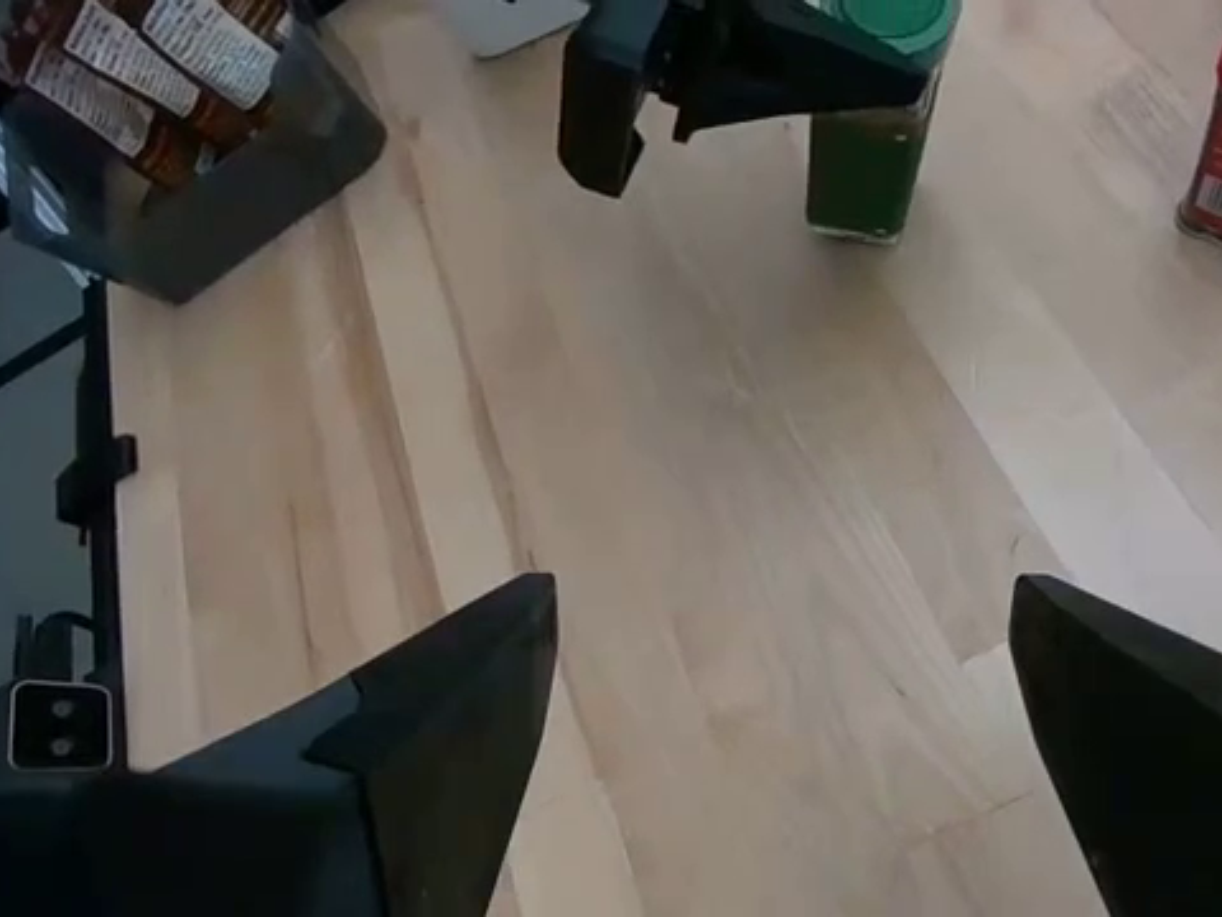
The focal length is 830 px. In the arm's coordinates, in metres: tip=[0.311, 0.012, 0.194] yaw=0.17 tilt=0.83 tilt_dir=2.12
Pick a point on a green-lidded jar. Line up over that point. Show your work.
Green-lidded jar: pixel (864, 141)
Going straight down, the gripper lands at: (954, 722)
Offset right in the picture: about -0.003 m
Offset up in the picture: about 0.199 m
Picture right, in the arm's axes = (cos(yaw), sin(yaw)) = (cos(0.17), sin(0.17)) = (0.986, 0.169)
Picture up, in the arm's axes = (-sin(yaw), cos(yaw)) = (-0.169, 0.986)
Move = offset right * picture right + offset up * picture up = -0.003 * (0.986, 0.169) + 0.199 * (-0.169, 0.986) = (-0.037, 0.196) m
Goal = tip + move = (0.311, 0.012) + (-0.037, 0.196) = (0.274, 0.208) m
Length of the move = sqrt((-0.037)^2 + 0.196^2) = 0.199 m
Lined up before the move (within 0.02 m)? 0.199 >= 0.02, so no
